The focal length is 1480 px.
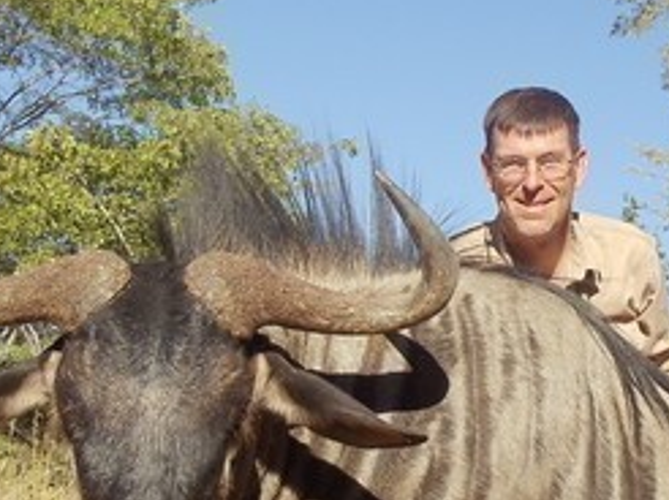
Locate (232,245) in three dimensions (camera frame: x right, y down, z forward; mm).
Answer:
(-267, -9, 4003)

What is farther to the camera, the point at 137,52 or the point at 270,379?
the point at 137,52

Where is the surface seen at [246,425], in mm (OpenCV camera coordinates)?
(-200, 402, 3411)

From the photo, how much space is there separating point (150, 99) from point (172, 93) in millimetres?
236

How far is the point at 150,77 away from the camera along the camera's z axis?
631 inches

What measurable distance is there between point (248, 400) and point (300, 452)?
11.8 inches

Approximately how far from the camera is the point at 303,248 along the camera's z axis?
4060mm

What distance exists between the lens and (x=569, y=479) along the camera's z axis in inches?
147

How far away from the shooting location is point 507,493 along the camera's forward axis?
11.9 feet

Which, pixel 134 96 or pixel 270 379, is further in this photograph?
pixel 134 96

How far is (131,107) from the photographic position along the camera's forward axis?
51.2 ft

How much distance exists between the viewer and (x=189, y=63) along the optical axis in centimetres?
1599

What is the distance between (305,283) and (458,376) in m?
0.50

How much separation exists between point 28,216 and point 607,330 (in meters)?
9.20

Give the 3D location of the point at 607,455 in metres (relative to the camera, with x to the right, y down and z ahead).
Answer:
(0.72, 0.54, 3.85)

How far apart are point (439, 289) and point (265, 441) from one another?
563 mm

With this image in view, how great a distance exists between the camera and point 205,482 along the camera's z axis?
3.22 meters

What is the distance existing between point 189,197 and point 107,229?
27.4 ft

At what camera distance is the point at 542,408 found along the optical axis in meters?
3.78

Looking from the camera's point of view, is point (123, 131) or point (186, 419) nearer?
point (186, 419)

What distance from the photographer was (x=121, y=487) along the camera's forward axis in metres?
3.17
